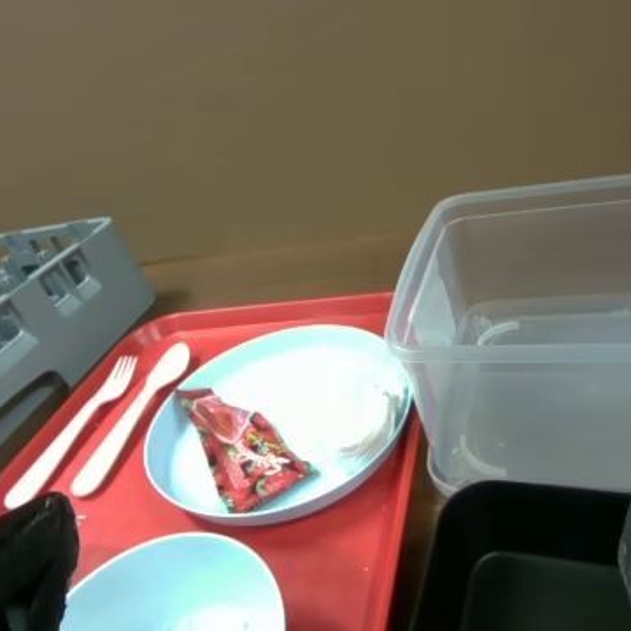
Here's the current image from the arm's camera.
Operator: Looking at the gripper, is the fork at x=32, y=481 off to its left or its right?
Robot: My answer: left.
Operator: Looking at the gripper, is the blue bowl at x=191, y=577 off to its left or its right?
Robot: My answer: left.
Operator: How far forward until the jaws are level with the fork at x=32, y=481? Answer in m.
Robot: Roughly 0.240m ahead of the tips.
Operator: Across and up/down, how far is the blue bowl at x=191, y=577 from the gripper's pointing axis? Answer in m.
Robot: You'd move 0.075m left and 0.155m down.
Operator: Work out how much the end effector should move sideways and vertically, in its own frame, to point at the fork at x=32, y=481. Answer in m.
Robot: You'd move 0.225m left and 0.202m down.
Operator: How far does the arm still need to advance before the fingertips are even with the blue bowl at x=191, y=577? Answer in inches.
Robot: About 4.8in, forward only.
